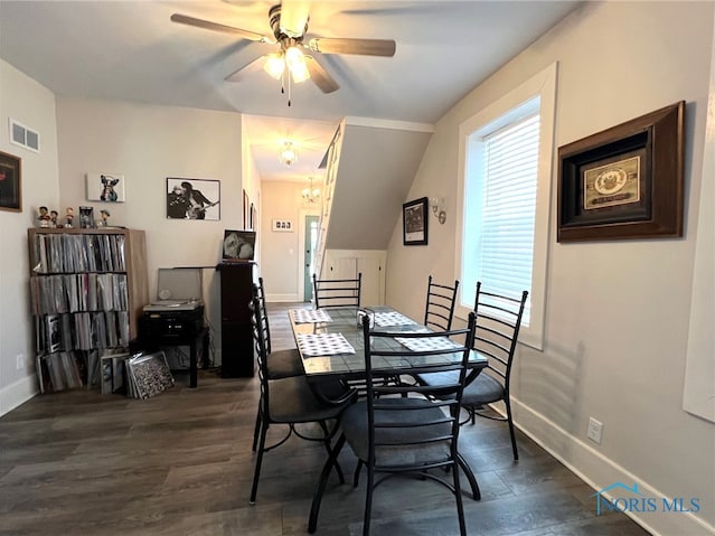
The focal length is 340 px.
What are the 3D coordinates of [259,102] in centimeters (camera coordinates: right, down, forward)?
(-90, -152, 308)

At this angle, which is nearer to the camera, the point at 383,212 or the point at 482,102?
the point at 482,102

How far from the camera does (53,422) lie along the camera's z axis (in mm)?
2344

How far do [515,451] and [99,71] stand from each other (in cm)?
394

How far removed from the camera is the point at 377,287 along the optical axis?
4887 mm

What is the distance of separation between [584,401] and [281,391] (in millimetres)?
1680

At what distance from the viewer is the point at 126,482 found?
1.76 m

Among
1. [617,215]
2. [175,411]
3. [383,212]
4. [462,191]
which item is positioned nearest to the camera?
[617,215]

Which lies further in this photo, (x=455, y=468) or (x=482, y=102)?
(x=482, y=102)

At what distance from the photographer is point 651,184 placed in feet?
4.95

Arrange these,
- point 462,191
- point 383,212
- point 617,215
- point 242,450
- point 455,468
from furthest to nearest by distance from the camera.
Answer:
point 383,212, point 462,191, point 242,450, point 617,215, point 455,468

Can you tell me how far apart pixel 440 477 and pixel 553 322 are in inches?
44.5

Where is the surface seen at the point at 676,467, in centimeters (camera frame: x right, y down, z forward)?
(135, 84, 143)

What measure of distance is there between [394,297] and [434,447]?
10.6 ft

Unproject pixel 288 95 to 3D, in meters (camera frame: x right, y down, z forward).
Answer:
(-0.61, -1.51, 2.95)

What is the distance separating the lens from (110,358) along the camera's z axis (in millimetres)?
2823

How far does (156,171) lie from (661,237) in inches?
148

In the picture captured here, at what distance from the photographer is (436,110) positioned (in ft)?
10.7

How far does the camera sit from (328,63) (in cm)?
240

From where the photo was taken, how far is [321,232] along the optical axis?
4944 millimetres

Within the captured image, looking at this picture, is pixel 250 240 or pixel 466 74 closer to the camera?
pixel 466 74

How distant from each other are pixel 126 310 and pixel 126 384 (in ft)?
2.01

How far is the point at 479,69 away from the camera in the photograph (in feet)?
8.26
